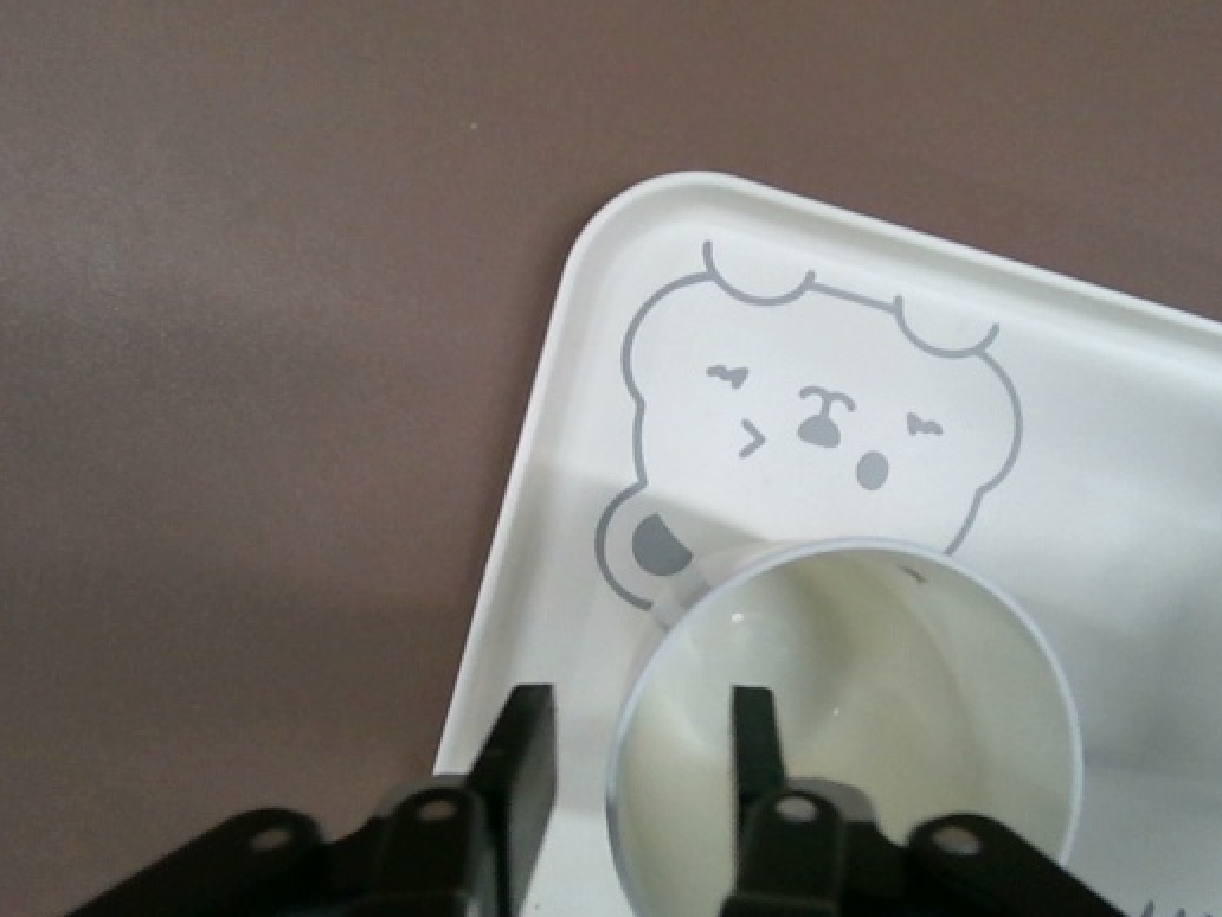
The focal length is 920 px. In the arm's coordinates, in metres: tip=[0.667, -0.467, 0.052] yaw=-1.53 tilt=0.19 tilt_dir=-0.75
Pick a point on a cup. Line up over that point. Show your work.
Cup: pixel (922, 697)
Going straight down, the gripper lands at: (639, 772)
Offset right in the picture: about 0.061 m
Offset up in the picture: about 0.006 m
Picture right, in the arm's axes = (cos(yaw), sin(yaw)) = (cos(-1.53), sin(-1.53)) = (0.041, -0.999)
Picture up, in the arm's axes = (-sin(yaw), cos(yaw)) = (0.999, 0.041)
Move = offset right * picture right + offset up * picture up = 0.061 * (0.041, -0.999) + 0.006 * (0.999, 0.041) = (0.008, -0.061) m
New position = tip + move = (0.667, -0.467) + (0.008, -0.061) = (0.675, -0.528) m
Length of the move = sqrt(0.008^2 + (-0.061)^2) = 0.062 m
Lined up before moving (within 0.02 m)? 0.062 >= 0.02, so no
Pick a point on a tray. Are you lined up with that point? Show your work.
Tray: pixel (1166, 475)
Going straight down, the gripper lands at: (639, 772)
Offset right in the picture: about 0.142 m
Offset up in the picture: about 0.050 m
Picture right, in the arm's axes = (cos(yaw), sin(yaw)) = (cos(-1.53), sin(-1.53)) = (0.041, -0.999)
Picture up, in the arm's axes = (-sin(yaw), cos(yaw)) = (0.999, 0.041)
Move = offset right * picture right + offset up * picture up = 0.142 * (0.041, -0.999) + 0.050 * (0.999, 0.041) = (0.056, -0.140) m
New position = tip + move = (0.667, -0.467) + (0.056, -0.140) = (0.723, -0.607) m
Length of the move = sqrt(0.056^2 + (-0.140)^2) = 0.151 m
Lined up (within 0.02 m)? 0.151 >= 0.02, so no
